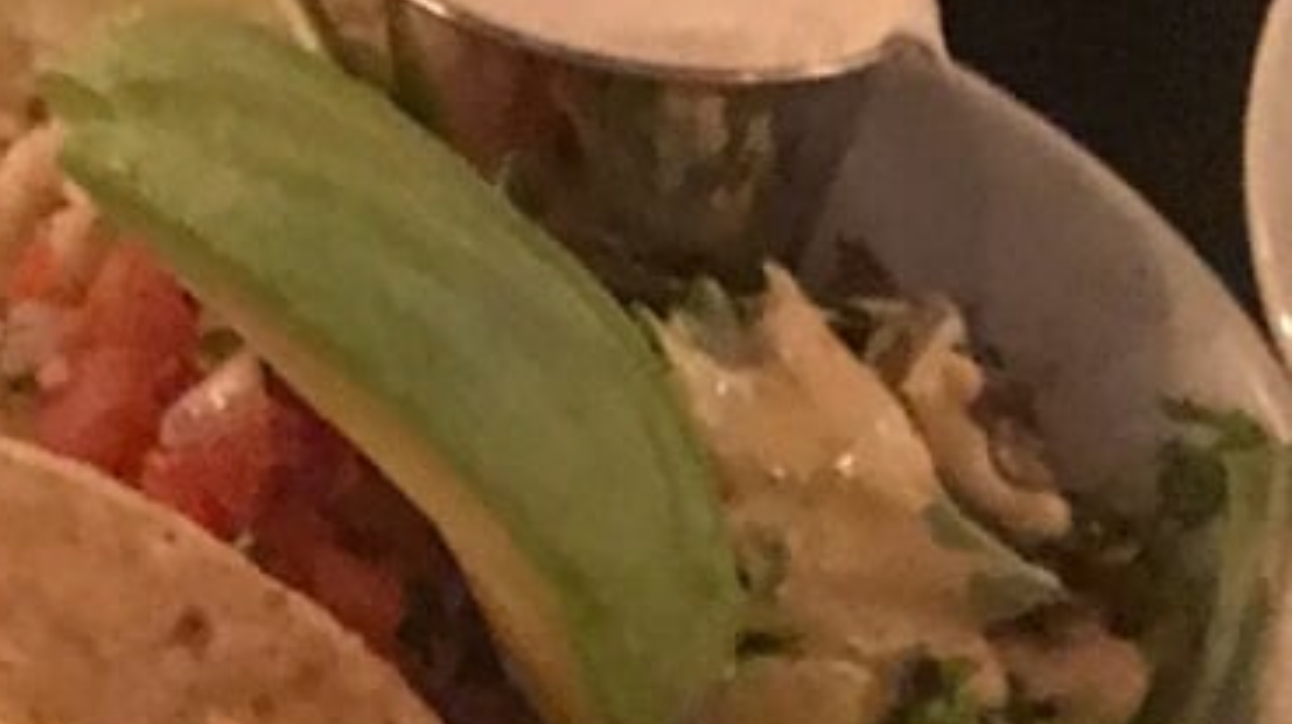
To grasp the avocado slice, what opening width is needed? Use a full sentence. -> For the avocado slice, the width is 1.1 in.
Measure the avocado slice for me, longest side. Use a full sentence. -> The longest visible dimension of the avocado slice is 3.5 in.
